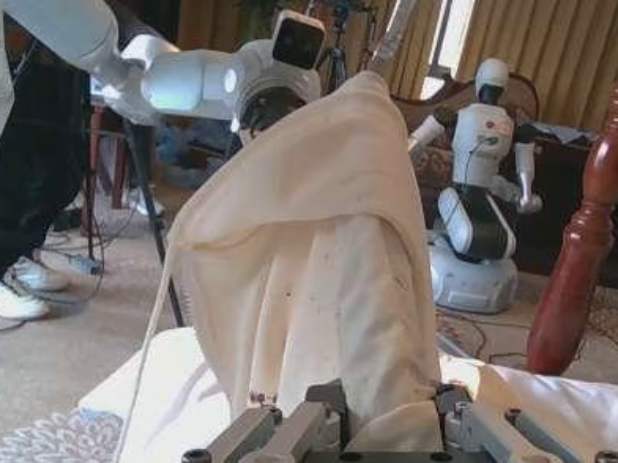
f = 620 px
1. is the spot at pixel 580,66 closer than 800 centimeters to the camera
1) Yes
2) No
1
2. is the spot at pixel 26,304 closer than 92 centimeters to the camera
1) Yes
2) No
2
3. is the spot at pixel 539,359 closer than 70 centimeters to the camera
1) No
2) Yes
1
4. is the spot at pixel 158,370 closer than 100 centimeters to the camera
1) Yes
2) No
1
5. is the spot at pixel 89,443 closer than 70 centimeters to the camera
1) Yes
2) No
2
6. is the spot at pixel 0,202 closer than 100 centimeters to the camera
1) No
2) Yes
1
